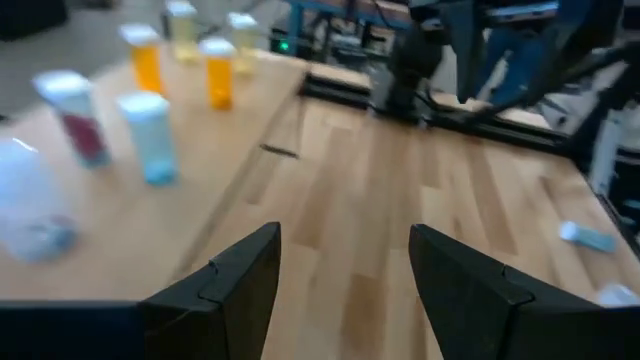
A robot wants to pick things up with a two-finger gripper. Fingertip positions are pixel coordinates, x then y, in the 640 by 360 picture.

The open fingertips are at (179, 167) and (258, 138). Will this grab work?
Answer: No

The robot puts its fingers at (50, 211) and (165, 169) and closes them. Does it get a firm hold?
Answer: No

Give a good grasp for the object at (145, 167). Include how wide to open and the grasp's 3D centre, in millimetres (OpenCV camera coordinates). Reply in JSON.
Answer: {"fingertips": [[112, 148], [188, 137]], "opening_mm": 48, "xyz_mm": [-118, -28, 223]}

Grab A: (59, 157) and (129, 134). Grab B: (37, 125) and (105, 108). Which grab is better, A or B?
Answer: B

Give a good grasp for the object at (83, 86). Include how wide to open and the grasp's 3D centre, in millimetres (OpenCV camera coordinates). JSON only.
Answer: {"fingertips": [[35, 130], [117, 115]], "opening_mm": 49, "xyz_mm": [-172, -43, 227]}

